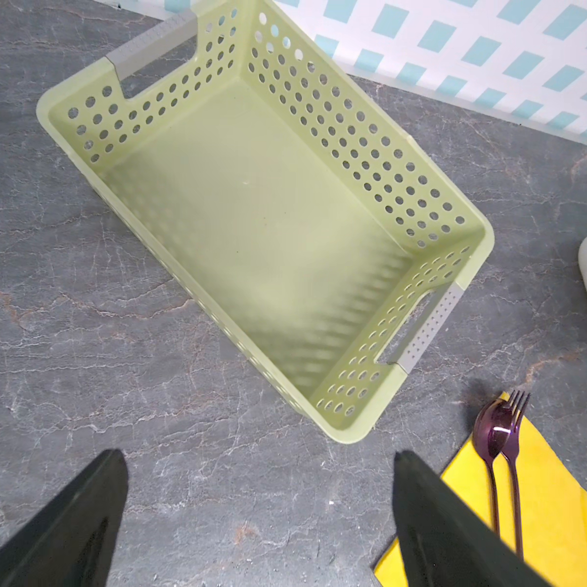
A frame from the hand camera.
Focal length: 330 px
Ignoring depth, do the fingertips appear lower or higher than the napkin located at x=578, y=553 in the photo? higher
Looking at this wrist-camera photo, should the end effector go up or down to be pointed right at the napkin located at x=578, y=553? down
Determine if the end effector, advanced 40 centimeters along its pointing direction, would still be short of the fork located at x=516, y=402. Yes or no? no
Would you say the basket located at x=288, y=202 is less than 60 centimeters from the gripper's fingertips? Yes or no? yes
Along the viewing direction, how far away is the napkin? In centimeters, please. approx. 29.8 centimeters
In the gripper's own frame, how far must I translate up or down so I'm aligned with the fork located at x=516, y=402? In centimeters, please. 14.6 centimeters down
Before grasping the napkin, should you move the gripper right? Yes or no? yes
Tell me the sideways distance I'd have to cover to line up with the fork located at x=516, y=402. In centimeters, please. 24.9 centimeters to the right
